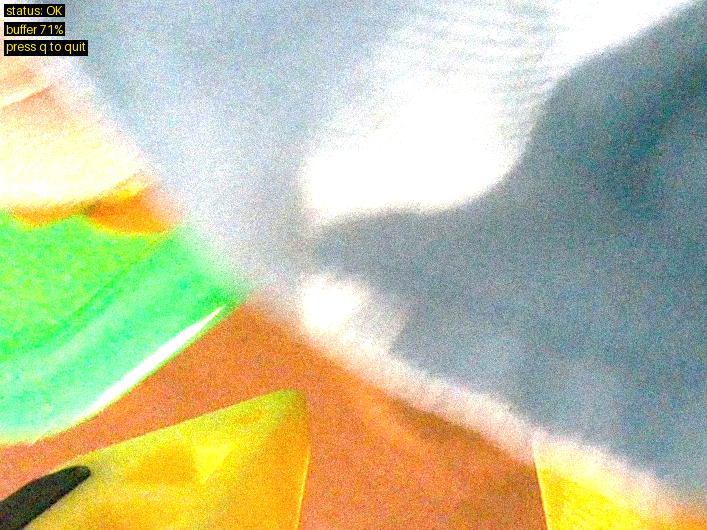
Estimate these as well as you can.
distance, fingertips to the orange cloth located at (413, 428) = 9.3 centimetres
